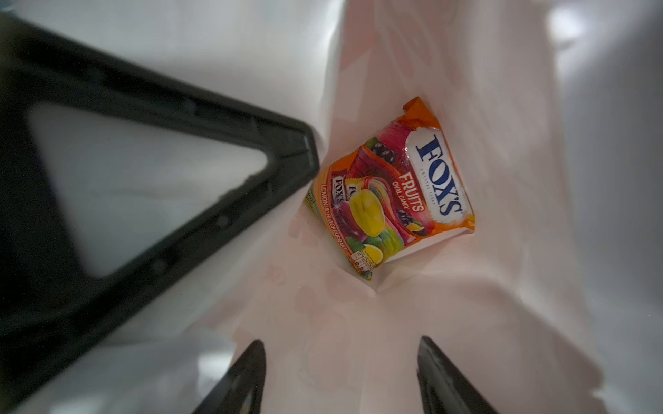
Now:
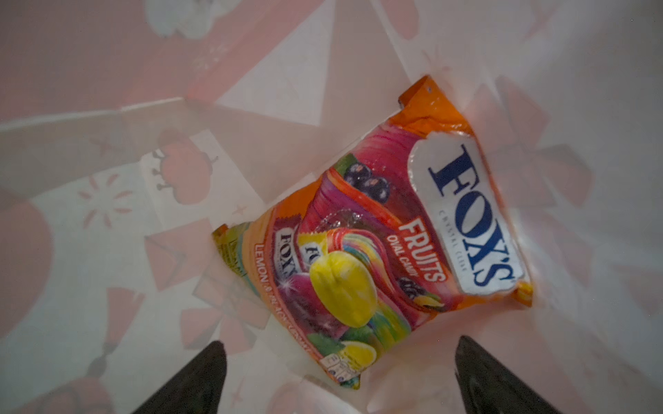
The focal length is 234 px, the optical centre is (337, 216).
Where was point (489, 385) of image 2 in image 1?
on the gripper
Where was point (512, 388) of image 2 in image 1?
on the gripper
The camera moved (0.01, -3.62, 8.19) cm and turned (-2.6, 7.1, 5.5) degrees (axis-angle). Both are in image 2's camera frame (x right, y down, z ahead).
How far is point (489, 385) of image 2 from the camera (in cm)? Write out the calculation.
Same point in image 1: it moves with the camera, so can't triangulate
Depth by eye ≈ 7.2 cm
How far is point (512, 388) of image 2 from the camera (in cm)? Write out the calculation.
Same point in image 1: it moves with the camera, so can't triangulate
Depth by eye ≈ 6.6 cm
